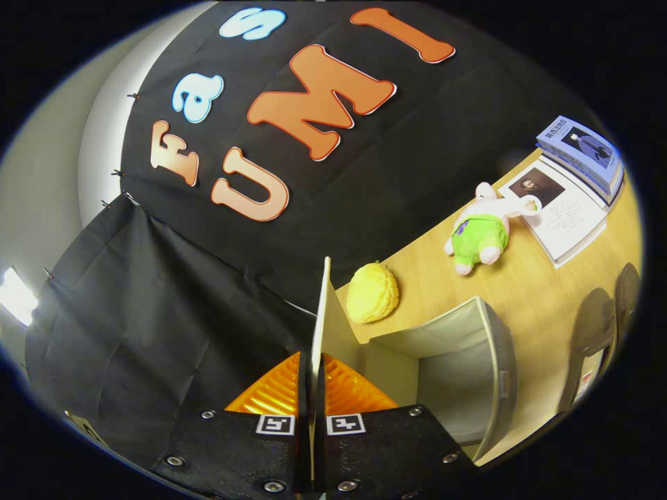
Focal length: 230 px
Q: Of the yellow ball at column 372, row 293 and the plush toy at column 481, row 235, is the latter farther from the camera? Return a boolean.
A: False
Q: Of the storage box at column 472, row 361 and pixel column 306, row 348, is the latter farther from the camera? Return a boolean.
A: True
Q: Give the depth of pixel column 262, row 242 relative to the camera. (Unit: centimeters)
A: Somewhere near 96 centimeters.
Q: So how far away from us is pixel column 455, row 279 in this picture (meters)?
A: About 0.48 meters from the camera.
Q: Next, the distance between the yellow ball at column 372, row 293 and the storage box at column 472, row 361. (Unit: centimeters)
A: Roughly 33 centimeters.
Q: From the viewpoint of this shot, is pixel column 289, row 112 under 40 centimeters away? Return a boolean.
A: False
